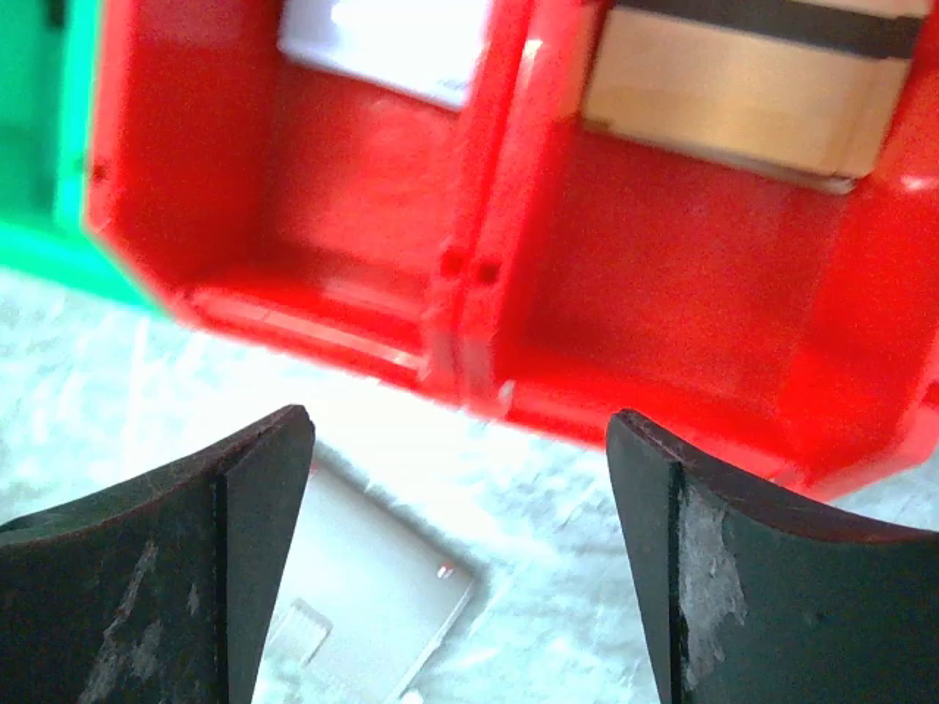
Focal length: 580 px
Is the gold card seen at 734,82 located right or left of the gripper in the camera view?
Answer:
right
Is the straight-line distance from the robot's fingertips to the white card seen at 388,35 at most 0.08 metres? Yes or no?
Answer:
no
